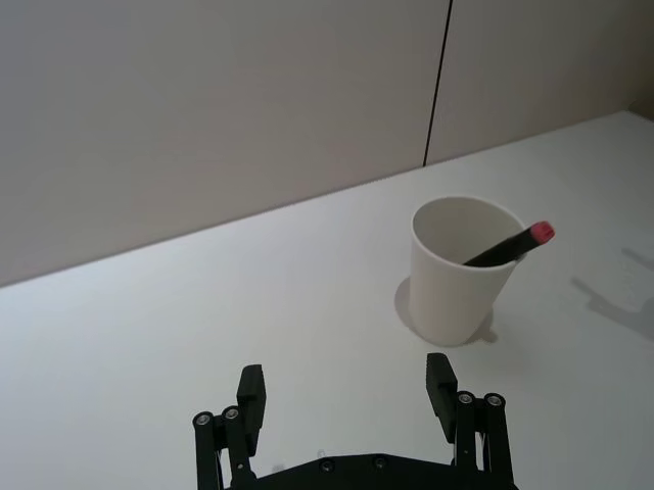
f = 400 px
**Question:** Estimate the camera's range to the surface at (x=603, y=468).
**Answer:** 28.3 cm.

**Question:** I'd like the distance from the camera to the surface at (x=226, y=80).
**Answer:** 37.0 cm.

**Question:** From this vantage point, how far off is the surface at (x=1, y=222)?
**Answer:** 35.4 cm.

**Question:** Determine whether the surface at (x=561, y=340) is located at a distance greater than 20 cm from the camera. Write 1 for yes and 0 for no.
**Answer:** 1

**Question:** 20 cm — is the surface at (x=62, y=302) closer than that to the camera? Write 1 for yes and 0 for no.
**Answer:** 0

